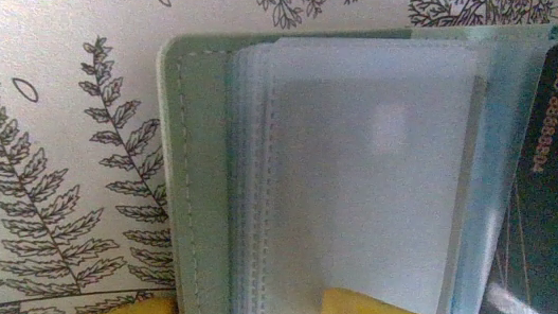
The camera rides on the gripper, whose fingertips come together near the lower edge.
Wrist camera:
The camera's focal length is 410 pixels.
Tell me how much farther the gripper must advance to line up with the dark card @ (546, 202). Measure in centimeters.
0.6 centimeters.

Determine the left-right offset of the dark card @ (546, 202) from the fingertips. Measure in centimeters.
Right 6.4 centimeters.

